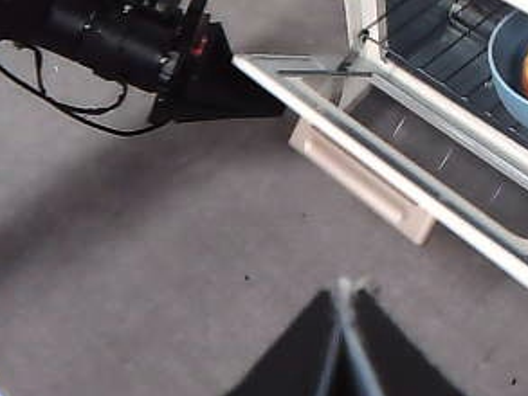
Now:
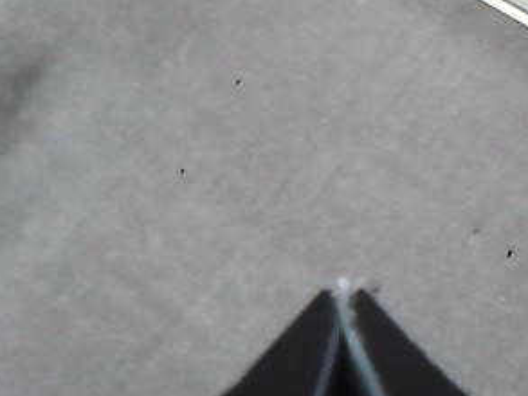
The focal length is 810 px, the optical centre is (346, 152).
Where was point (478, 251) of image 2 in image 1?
[487, 375]
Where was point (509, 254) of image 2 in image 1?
[513, 382]
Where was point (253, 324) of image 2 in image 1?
out of view
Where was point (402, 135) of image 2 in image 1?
[433, 274]
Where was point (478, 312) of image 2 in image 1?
out of view
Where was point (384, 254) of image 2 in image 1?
hidden
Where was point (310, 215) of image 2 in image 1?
hidden
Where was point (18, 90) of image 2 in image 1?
[124, 199]
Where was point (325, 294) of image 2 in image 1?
on the gripper
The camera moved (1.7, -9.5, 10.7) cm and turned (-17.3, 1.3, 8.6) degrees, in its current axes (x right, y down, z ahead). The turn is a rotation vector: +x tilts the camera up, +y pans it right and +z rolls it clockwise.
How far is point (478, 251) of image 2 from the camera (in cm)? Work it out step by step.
Match in image 1: (487, 375)
Lens distortion: small
Corrected for the turn = (487, 375) rotated by (17.3, -1.3, -8.6) degrees = (476, 104)
Parallax in y = 104 - 251 = -147 px
Pixels from centre = 104 - 152 = -48 px
Depth = (focal length * move down - pixels from centre * move ahead) / parallax = (810 * (-9.5) - (-48) * 10.7) / (-147) = (-7695 - (-513.6)) / (-147) = -7181.4 / (-147) = 48.9 cm
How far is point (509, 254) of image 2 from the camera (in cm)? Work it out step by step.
Match in image 1: (513, 382)
Lens distortion: small
Corrected for the turn = (513, 382) rotated by (17.3, -1.3, -8.6) degrees = (502, 107)
Parallax in y = 107 - 254 = -147 px
Pixels from centre = 107 - 152 = -45 px
Depth = (focal length * move down - pixels from centre * move ahead) / parallax = (810 * (-9.5) - (-45) * 10.7) / (-147) = (-7695 - (-481.5)) / (-147) = -7213.5 / (-147) = 49.1 cm
